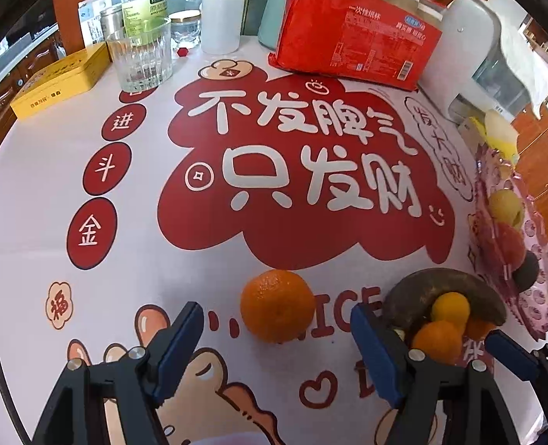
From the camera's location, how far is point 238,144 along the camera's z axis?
0.21 metres

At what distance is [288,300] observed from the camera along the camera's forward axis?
12.5 cm

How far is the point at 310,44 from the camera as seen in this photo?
0.25 meters

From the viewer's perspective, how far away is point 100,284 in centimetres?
14.0

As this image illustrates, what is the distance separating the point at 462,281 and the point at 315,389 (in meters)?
0.15

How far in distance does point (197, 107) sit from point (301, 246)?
0.19m

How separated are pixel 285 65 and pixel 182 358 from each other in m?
0.35

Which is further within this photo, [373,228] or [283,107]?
[283,107]

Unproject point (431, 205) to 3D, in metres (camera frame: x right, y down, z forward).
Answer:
(0.181, -0.024, 0.231)

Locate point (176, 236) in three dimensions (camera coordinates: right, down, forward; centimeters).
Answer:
(-7.3, 1.0, 16.7)

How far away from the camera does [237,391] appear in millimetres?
127

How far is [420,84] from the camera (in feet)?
1.22

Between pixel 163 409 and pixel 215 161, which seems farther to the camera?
pixel 215 161

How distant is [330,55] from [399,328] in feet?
1.09

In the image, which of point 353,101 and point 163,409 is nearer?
point 163,409

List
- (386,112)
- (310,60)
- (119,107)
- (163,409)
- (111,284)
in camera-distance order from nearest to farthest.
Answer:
(163,409) → (111,284) → (119,107) → (310,60) → (386,112)

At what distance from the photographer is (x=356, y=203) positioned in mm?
209

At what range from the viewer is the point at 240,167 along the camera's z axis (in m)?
0.20

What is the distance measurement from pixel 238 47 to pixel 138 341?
0.42 m

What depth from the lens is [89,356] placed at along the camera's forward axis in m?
0.11

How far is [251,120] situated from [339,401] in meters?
0.27

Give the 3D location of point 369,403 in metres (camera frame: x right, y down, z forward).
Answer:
(0.075, 0.138, 0.134)

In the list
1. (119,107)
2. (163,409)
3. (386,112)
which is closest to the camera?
(163,409)
